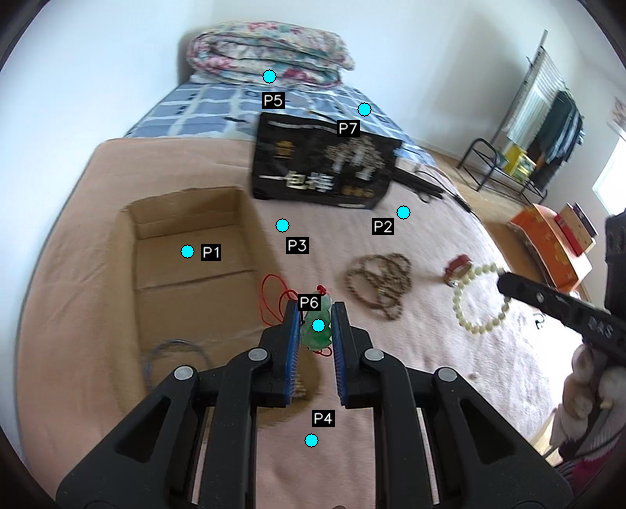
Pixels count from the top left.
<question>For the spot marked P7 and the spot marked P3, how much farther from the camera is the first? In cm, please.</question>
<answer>64.9 cm.</answer>
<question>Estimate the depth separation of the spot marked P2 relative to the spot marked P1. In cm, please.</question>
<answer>19.3 cm.</answer>
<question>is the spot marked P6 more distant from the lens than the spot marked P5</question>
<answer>No.</answer>
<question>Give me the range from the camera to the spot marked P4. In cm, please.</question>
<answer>18.3 cm.</answer>
